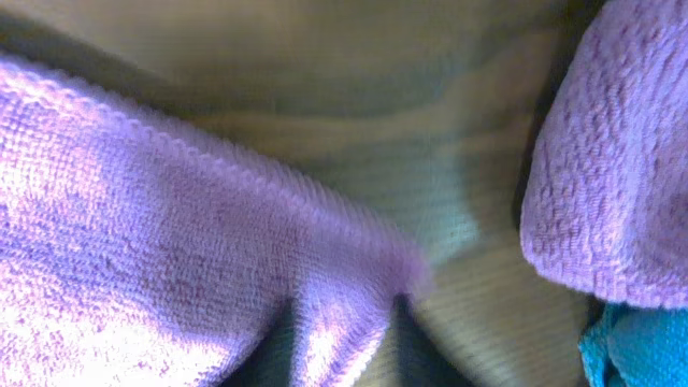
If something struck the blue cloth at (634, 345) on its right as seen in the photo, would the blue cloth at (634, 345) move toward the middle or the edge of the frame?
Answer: the middle
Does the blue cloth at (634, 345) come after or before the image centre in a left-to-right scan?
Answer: after
